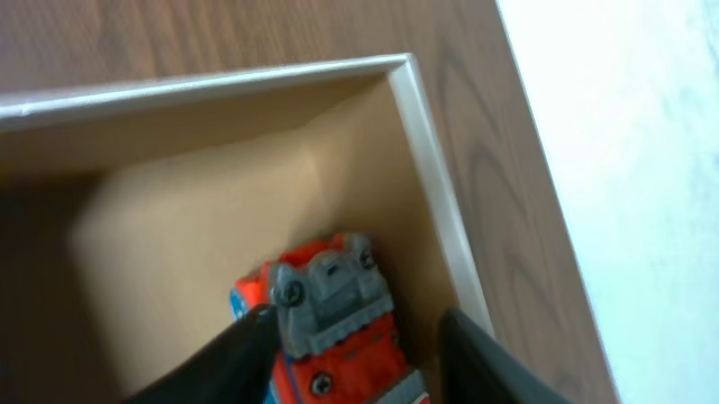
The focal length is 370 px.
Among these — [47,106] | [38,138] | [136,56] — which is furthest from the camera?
[136,56]

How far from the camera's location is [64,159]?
0.435ft

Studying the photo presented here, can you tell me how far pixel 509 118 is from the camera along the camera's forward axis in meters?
0.350

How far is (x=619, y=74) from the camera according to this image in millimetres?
303

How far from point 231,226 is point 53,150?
3.67 inches

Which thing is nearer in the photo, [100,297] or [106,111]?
[106,111]

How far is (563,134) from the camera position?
0.356 meters

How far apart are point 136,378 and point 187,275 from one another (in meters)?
0.051

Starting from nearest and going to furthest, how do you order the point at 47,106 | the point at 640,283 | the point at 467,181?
the point at 47,106 < the point at 467,181 < the point at 640,283

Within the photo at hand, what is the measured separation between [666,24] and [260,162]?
313 millimetres

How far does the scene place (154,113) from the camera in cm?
10.9

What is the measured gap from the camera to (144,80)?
184 millimetres

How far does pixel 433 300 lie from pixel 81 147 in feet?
0.514

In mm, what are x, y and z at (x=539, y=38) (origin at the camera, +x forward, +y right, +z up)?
(342, 174, 153)

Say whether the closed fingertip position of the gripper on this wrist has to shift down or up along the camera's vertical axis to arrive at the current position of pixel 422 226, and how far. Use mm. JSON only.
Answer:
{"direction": "up", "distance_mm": 23}

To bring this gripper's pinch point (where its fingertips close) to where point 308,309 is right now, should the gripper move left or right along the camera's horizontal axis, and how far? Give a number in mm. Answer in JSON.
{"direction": "left", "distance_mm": 20}

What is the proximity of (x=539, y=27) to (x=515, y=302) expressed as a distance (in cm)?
25.7

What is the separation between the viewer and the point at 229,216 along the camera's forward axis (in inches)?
7.87

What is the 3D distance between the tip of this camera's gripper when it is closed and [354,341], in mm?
73

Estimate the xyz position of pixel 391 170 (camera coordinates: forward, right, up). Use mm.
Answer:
(172, 17, 14)

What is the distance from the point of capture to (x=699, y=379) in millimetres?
342

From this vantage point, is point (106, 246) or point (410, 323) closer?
point (106, 246)

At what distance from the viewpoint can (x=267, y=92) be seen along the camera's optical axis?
0.400 feet

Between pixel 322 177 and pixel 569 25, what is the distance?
0.881ft

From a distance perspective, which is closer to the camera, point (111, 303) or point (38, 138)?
point (38, 138)

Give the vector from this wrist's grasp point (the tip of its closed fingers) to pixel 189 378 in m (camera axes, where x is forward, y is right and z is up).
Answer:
(-0.033, -0.028, 0.004)

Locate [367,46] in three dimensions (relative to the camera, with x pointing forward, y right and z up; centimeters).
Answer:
(26.5, 0.9, 11.2)
